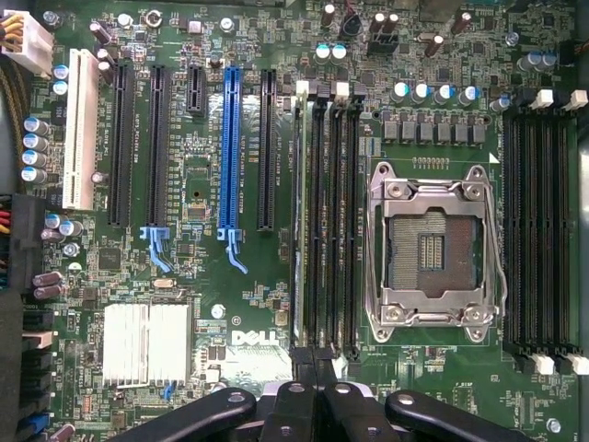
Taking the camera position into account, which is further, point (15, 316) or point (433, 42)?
point (433, 42)

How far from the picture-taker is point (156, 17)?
0.690 ft

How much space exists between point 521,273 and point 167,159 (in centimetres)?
21.7

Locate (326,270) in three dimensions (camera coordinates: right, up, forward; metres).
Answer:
(0.018, -0.026, 0.207)

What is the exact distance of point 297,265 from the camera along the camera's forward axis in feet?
0.664

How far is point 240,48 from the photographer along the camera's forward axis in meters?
0.212

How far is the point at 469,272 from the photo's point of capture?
8.25 inches

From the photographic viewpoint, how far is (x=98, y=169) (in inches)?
8.08

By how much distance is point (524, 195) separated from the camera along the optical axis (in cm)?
21.3

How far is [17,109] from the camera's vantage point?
199mm

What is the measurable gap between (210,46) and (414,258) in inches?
6.76

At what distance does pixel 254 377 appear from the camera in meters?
0.205

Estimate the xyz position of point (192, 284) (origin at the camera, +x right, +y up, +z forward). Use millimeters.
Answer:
(-57, -34, 205)

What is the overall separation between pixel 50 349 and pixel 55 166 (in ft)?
0.338

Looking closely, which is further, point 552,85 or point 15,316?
point 552,85

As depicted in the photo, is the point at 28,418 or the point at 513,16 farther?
the point at 513,16

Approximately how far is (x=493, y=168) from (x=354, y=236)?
0.309 ft

